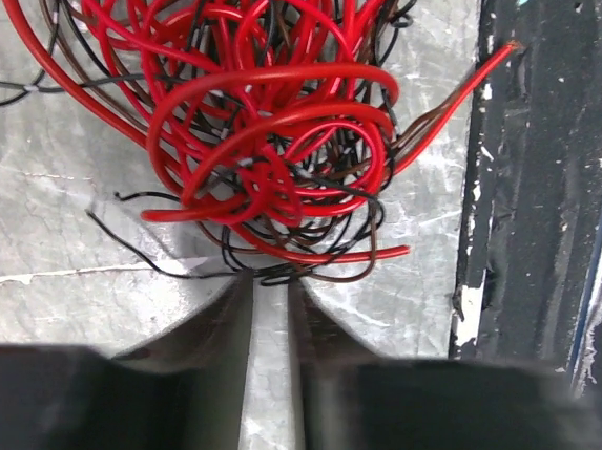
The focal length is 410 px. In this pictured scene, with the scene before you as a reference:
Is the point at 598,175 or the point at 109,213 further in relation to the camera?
the point at 598,175

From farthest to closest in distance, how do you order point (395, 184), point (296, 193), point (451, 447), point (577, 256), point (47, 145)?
point (577, 256)
point (395, 184)
point (47, 145)
point (296, 193)
point (451, 447)

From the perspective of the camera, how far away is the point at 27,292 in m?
0.147

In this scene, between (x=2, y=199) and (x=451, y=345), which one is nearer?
(x=2, y=199)

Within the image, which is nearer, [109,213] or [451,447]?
[451,447]

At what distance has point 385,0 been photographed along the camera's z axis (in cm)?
11.6

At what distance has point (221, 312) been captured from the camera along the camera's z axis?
0.114 metres

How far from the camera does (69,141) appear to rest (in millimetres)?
135

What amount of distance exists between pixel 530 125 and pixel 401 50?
2.36 inches

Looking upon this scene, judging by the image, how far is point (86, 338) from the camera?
0.157m

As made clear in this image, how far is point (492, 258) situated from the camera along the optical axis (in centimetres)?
17.8

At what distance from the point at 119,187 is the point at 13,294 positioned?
0.190 ft

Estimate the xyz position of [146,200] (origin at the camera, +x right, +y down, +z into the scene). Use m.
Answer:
(-0.055, -0.009, 0.145)

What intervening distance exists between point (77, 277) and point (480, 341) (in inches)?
6.87

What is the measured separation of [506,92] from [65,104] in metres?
0.156

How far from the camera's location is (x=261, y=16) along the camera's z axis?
0.110 metres

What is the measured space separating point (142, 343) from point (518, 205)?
0.155 m

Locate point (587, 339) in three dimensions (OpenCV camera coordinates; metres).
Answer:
(0.136, 0.054, 0.197)

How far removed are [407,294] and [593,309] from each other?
9.1cm

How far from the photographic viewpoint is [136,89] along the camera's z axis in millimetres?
130

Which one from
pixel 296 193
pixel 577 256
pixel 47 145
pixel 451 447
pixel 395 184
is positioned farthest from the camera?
pixel 577 256

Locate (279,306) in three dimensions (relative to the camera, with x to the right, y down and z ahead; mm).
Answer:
(-9, 33, 167)

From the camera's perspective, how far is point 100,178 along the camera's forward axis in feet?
0.459
